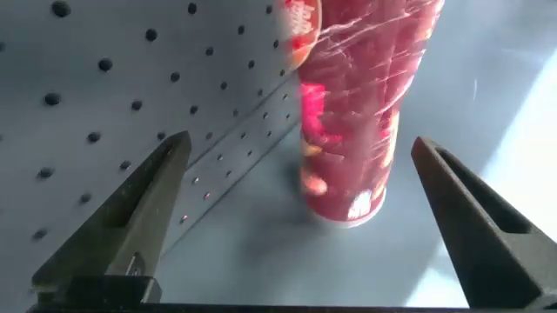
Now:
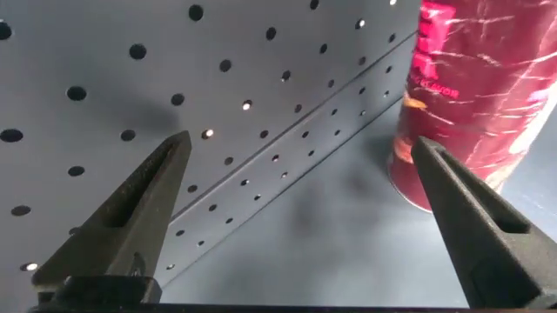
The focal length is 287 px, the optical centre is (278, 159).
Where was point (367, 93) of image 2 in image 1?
[269, 118]
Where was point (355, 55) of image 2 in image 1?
[253, 88]
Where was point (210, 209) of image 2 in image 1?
hidden
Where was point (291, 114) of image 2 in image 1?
[205, 141]
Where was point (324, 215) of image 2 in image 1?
[245, 225]
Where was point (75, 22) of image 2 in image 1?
out of view
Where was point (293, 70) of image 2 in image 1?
[200, 105]
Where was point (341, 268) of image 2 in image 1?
[264, 268]
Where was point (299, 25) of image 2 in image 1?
[200, 69]
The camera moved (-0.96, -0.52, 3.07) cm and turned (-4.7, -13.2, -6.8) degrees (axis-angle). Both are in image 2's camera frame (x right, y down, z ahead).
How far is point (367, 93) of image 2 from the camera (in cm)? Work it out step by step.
Same point in image 1: (269, 118)
Lens distortion: small
Corrected for the turn = (269, 118) rotated by (4.7, 13.2, 6.8) degrees = (343, 96)
Parallax in x = 343 − 367 = -24 px
Pixels from centre = 343 − 278 = 65 px
Depth = (focal length × move right − pixels from centre × move ahead) ÷ parallax = (287 × (-0.96) − 65 × 3.07) ÷ (-24) = (-275.52 − 199.55) ÷ (-24) = -475.07 ÷ (-24) = 19.8 cm
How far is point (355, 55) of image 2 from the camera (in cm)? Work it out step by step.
Same point in image 1: (253, 88)
Lens distortion: small
Corrected for the turn = (253, 88) rotated by (4.7, 13.2, 6.8) degrees = (330, 63)
Parallax in x = 330 − 355 = -25 px
Pixels from centre = 330 − 278 = 52 px
Depth = (focal length × move right − pixels from centre × move ahead) ÷ parallax = (287 × (-0.96) − 52 × 3.07) ÷ (-25) = (-275.52 − 159.64) ÷ (-25) = -435.16 ÷ (-25) = 17.4 cm
